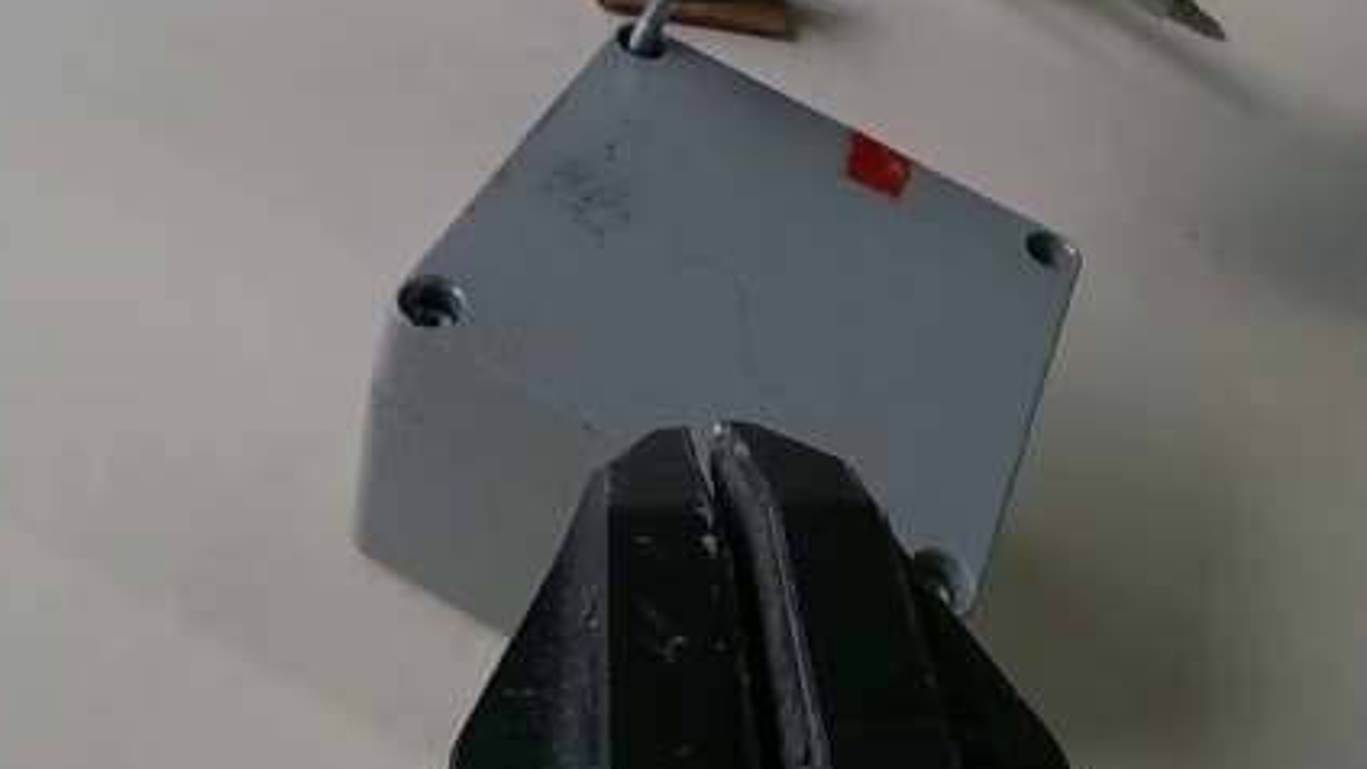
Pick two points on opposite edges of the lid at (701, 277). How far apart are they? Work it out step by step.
Actual size ~ 7.8 cm
Edge pixels: (471, 207), (1043, 382)
Size in pixels = sqrt((1043 - 471)**2 + (382 - 207)**2) = 598 px
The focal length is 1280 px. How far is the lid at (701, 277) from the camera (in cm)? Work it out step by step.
Distance from the camera = focal length * actual size / size in pixels = 1280 * 7.8 / 598 = 16.7 cm
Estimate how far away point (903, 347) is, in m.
0.165
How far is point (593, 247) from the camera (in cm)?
16.3
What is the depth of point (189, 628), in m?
0.181
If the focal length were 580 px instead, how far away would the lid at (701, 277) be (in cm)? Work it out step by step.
Distance from the camera = focal length * actual size / size in pixels = 580 * 7.8 / 598 = 7.6 cm
